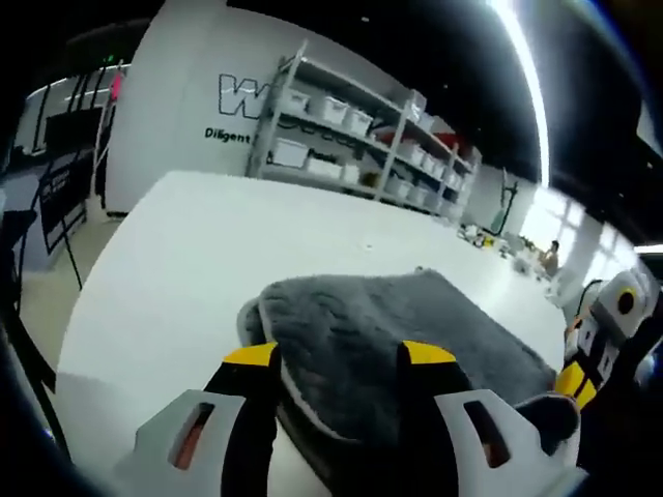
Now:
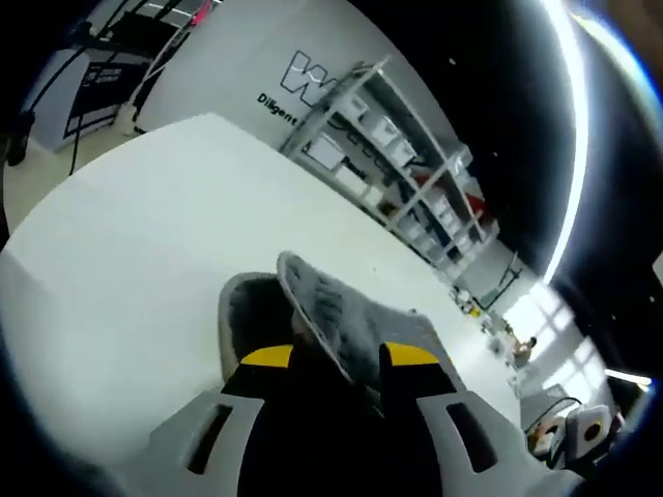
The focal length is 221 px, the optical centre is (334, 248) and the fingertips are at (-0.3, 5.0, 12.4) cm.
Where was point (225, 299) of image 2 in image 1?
[242, 327]
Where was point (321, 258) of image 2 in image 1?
[317, 259]
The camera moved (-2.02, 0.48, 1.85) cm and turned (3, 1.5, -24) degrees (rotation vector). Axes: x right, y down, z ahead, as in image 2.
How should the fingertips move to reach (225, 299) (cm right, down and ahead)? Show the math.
Same point in image 1: (242, 327)
Lens distortion: too large to triangulate
Depth by eye: about 14.1 cm
Right of the camera: about -7.8 cm
Down from the camera: about 3.7 cm
Offset = (right, down, depth) - fingertips = (-7.8, 3.7, 14.1) - (-0.3, 5.0, 12.4) = (-7.5, -1.3, 1.7) cm
Would closing now pinch that exact spot? no
